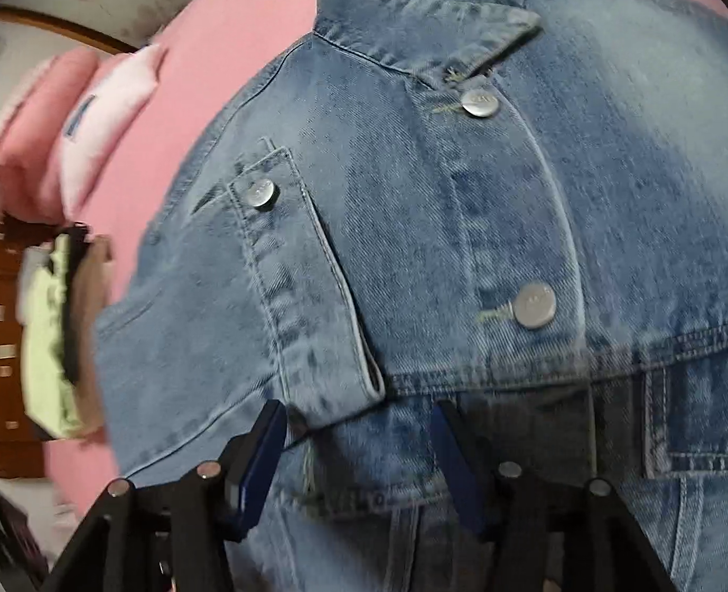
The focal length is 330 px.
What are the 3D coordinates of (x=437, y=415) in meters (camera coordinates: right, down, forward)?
(0.024, 0.038, 0.097)

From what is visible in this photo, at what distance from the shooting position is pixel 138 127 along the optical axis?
432 millimetres

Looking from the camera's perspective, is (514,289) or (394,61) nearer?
(514,289)

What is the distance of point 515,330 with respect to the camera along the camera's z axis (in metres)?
0.095

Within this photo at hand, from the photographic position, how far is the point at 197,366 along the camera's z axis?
15.9 centimetres

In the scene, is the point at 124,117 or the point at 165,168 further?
the point at 124,117

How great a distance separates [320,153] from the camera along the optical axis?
0.146m

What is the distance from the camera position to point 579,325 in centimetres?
8.5

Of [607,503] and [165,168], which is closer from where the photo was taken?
[607,503]

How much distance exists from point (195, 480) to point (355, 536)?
0.082 meters

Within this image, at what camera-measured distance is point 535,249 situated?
0.315 feet

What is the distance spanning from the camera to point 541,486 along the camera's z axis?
2.29 inches

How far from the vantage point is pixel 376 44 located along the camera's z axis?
14.1 cm

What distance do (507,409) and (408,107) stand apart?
5.05 inches

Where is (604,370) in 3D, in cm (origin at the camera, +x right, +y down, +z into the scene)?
(7.6, 2.2, 7.9)

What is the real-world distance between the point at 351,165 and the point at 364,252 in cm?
4.2

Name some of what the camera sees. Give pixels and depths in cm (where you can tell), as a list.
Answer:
- pink pillow (67, 128)
- jacket (463, 223): 10.8 cm

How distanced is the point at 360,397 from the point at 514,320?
60 millimetres
